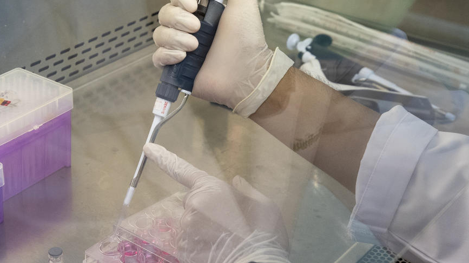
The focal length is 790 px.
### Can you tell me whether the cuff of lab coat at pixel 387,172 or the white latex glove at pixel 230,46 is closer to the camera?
cuff of lab coat

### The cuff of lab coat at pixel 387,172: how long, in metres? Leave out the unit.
0.118

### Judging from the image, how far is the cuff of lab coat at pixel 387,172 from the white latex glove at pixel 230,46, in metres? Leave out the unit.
0.247

